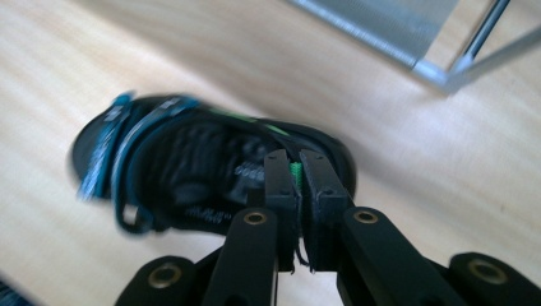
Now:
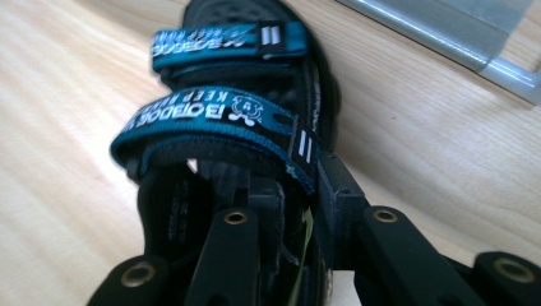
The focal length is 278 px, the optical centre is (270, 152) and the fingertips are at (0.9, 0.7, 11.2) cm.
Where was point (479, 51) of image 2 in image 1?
[409, 55]
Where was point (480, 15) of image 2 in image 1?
[411, 28]
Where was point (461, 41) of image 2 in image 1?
[397, 47]
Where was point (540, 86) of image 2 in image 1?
[449, 81]
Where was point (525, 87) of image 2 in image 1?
[440, 82]
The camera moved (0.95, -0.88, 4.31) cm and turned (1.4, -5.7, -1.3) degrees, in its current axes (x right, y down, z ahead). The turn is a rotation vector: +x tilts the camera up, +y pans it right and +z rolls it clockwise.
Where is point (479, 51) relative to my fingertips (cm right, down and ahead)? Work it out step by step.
Match in image 1: (409, 55)
Lens distortion: small
With the camera's turn undone = (409, 55) rotated by (-1.4, 5.7, 1.3) degrees = (446, 61)
Parallax in x = 446 − 479 = -33 px
Pixels from centre = 446 − 270 = 176 px
Depth = (focal length × move right − pixels from centre × move ahead) / parallax = (278 × 0.95 − 176 × 4.31) / (-33) = (264.1 − 758.56) / (-33) = -494.46 / (-33) = 15.0 cm
Right of the camera = (x − centre x) × depth / focal length = (479 − 270) × 15.0 / 278 = 11.3 cm
Down from the camera = (y − centre y) × depth / focal length = (51 − 152) × 15.0 / 278 = -5.4 cm
Offset = (right, down, depth) − fingertips = (11.3, -5.4, 15.0) − (0.9, 0.7, 11.2) = (10.4, -6.1, 3.8) cm
Would the fingertips close on that exact spot? no
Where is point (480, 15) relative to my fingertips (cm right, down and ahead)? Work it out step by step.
Match in image 1: (411, 28)
Lens distortion: small
With the camera's turn undone = (411, 28) rotated by (-1.4, 5.7, 1.3) degrees = (449, 33)
Parallax in x = 449 − 480 = -31 px
Pixels from centre = 449 − 270 = 179 px
Depth = (focal length × move right − pixels from centre × move ahead) / parallax = (278 × 0.95 − 179 × 4.31) / (-31) = (264.1 − 771.49) / (-31) = -507.39 / (-31) = 16.4 cm
Right of the camera ≈ 12.5 cm
Down from the camera ≈ -8.2 cm
Offset = (right, down, depth) − fingertips = (12.5, -8.2, 16.4) − (0.9, 0.7, 11.2) = (11.6, -8.9, 5.2) cm
Would the fingertips close on that exact spot? no
